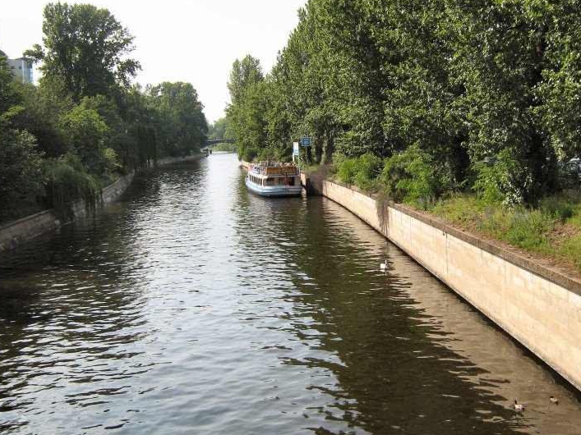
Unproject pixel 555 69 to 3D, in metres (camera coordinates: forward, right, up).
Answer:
(17.21, 7.64, 4.28)

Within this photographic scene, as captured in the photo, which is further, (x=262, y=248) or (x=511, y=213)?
(x=262, y=248)

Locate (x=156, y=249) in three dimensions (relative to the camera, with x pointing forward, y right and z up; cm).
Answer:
(2997, -660, -160)

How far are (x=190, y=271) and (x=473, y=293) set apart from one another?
1190 cm

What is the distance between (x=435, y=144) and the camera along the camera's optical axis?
25.7m

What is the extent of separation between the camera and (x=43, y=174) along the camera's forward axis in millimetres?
38890

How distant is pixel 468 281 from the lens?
18.4 metres

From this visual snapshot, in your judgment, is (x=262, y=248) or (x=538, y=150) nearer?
(x=538, y=150)

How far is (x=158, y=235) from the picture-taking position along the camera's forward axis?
34704 mm

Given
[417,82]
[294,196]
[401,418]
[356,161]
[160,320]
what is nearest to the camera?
[401,418]

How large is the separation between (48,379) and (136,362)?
2.00 metres

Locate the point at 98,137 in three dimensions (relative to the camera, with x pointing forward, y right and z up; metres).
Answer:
(56.49, -17.85, 7.45)

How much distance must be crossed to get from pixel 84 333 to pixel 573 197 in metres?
14.8

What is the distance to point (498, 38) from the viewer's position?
17506 mm

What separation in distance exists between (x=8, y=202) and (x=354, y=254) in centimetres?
1920

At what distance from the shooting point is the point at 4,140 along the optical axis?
101 feet

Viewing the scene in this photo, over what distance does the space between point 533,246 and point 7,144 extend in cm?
2644

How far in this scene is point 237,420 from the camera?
11.7 meters

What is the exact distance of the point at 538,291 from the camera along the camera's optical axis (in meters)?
13.2

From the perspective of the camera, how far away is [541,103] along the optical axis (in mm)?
17651

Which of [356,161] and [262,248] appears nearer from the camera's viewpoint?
[262,248]

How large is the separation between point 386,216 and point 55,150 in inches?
1054

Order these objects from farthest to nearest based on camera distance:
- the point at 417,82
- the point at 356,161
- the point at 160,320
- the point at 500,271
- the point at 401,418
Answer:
1. the point at 356,161
2. the point at 417,82
3. the point at 160,320
4. the point at 500,271
5. the point at 401,418
